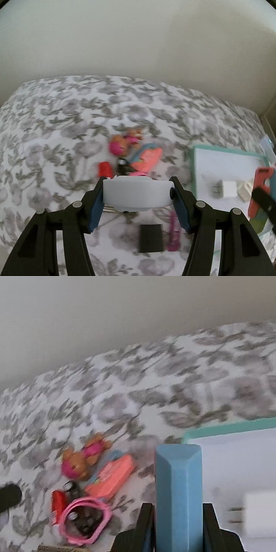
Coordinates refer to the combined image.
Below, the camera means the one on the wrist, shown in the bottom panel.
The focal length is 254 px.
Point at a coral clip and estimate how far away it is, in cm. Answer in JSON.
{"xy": [114, 477], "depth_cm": 29.4}
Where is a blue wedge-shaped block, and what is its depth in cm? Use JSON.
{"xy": [180, 516], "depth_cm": 9.2}
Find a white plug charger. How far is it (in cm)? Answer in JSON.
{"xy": [266, 514], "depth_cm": 19.9}
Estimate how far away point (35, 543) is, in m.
0.297
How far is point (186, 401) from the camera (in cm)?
35.2
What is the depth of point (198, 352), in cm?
41.7
